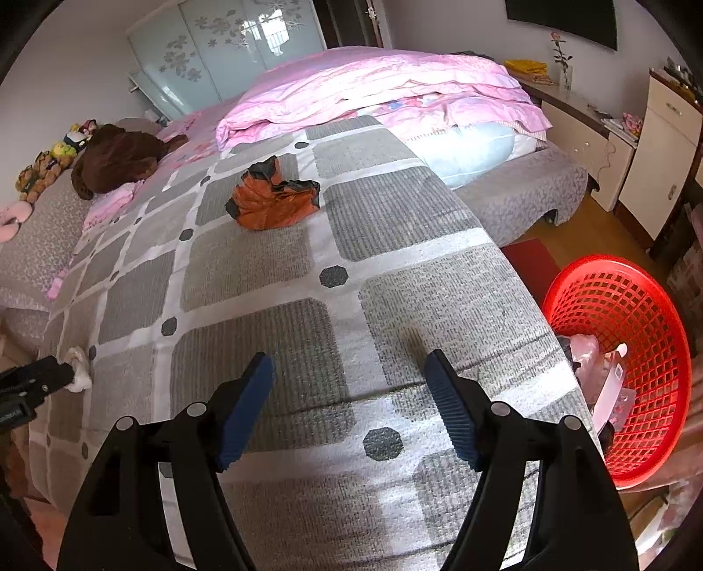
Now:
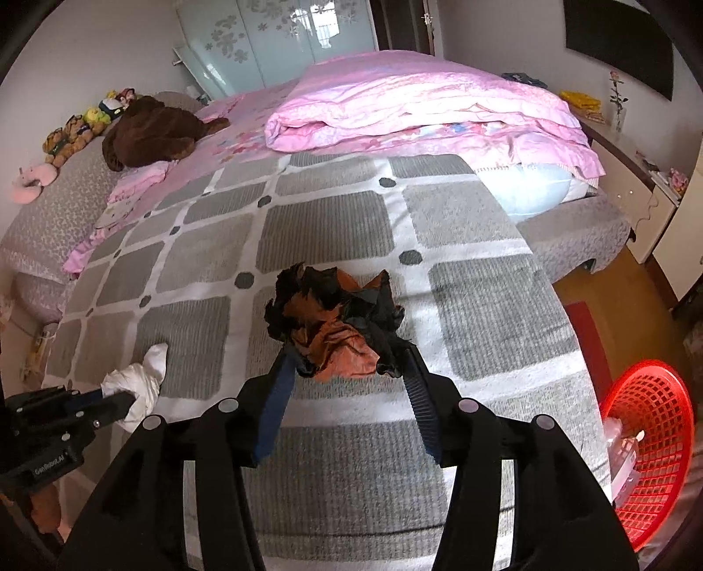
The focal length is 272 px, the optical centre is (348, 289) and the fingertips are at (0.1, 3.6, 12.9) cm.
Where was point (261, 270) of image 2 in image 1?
[199, 224]
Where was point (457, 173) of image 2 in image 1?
[363, 126]
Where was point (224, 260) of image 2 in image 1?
[173, 227]
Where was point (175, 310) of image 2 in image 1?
[135, 272]
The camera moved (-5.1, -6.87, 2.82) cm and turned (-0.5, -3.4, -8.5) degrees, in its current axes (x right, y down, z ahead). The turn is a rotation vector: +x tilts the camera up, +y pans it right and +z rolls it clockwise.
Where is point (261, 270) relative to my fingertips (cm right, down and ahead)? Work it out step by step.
Same point in image 1: (199, 224)
Lens distortion: too large to triangulate
Depth ≈ 20.8 cm
Right of the camera ≈ -7.0 cm
Down from the camera ≈ -1.5 cm
Offset = (right, down, depth) - fingertips = (-7.0, -1.5, 20.8) - (0.1, 3.6, 12.9) = (-7.1, -5.1, 7.9) cm
Would the fingertips close on that exact spot? no
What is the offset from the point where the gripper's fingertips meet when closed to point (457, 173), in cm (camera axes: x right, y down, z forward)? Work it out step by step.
Same point in image 1: (363, 126)
Lens distortion: too large to triangulate
Depth ≈ 25.0 cm
Right of the camera ≈ 11.4 cm
Down from the camera ≈ -12.2 cm
Offset = (right, down, depth) - fingertips = (11.4, -12.2, 25.0) - (0.1, 3.6, 12.9) = (11.3, -15.8, 12.1) cm
Would the fingertips close on that exact spot? no
